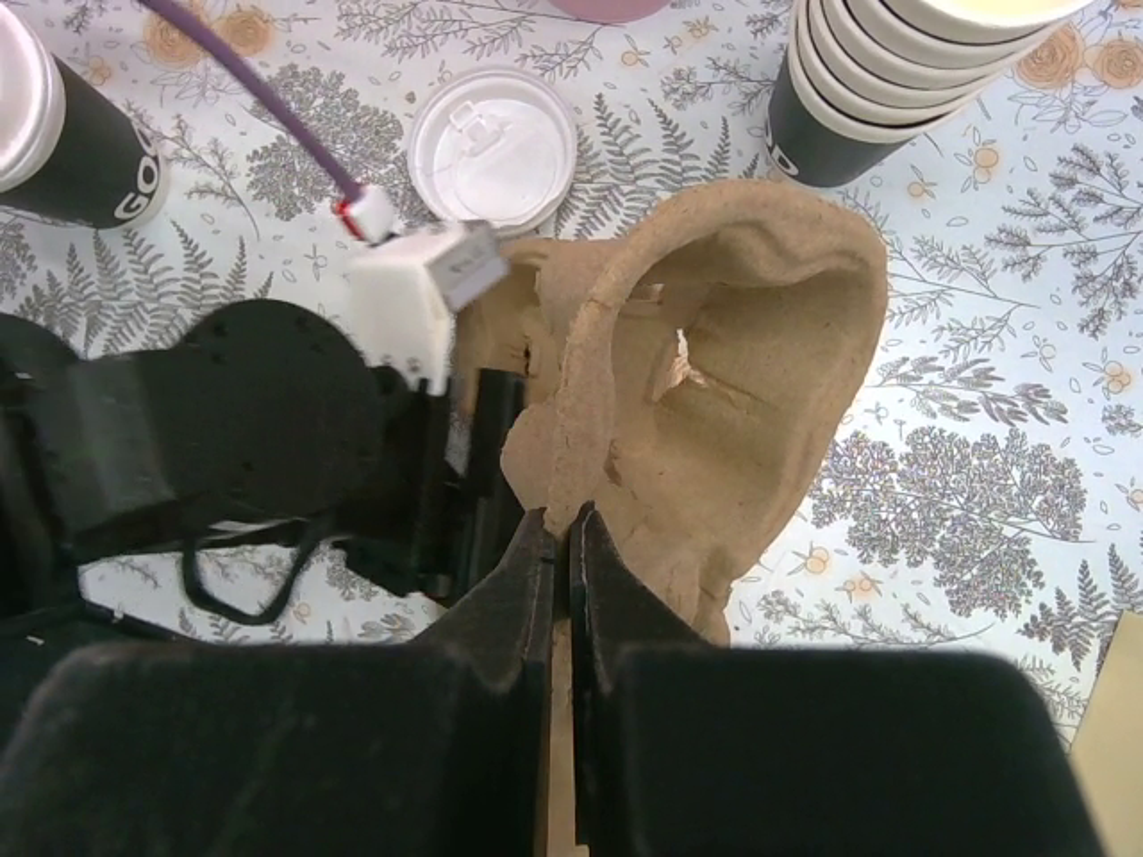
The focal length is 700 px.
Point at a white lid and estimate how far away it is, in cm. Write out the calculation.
Pixel: (493, 134)
Opposite edges: (413, 127), (572, 170)
Size in pixels = √((572 − 413)² + (170 − 127)²) = 165 px
Real size ≈ 9.1 cm
Depth = focal length × real size / size in pixels = 700 × 9.1 / 165 = 38.6 cm
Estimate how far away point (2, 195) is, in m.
0.323
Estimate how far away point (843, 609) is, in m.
0.393
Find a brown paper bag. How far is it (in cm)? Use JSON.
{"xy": [692, 349], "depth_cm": 19.1}
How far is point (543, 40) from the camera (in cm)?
39.8
